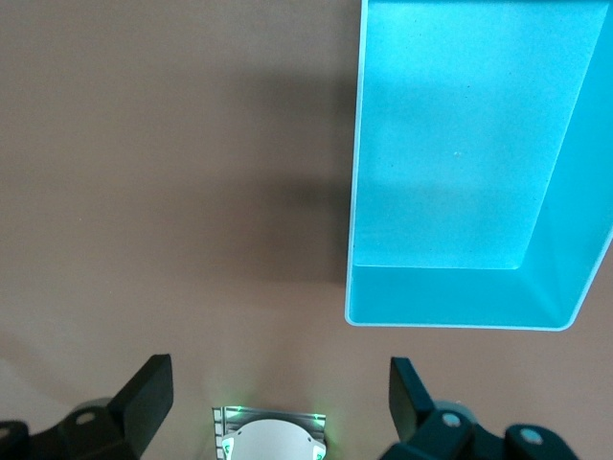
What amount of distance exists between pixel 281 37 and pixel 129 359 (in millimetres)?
517

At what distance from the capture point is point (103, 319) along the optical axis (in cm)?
54.2

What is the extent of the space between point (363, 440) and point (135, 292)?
0.47 m

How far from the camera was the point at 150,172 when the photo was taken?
0.43 meters

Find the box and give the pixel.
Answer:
[564,249]

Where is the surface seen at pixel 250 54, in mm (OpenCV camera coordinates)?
(-58, -177, 369)

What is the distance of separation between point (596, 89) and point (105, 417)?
0.46 metres

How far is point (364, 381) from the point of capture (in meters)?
0.58

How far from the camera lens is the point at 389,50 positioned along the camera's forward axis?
36.5 cm

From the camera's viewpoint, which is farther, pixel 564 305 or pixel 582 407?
pixel 582 407

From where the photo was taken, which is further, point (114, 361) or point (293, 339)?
point (114, 361)

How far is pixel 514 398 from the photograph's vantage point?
593mm

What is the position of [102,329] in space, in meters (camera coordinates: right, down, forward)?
(-0.309, 0.146, 0.551)

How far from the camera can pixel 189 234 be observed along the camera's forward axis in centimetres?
46.9

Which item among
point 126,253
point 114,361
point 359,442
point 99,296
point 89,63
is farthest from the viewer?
point 359,442

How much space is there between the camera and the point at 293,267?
0.49m

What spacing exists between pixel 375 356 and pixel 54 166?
49.8 cm

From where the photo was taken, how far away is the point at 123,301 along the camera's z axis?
1.721 feet
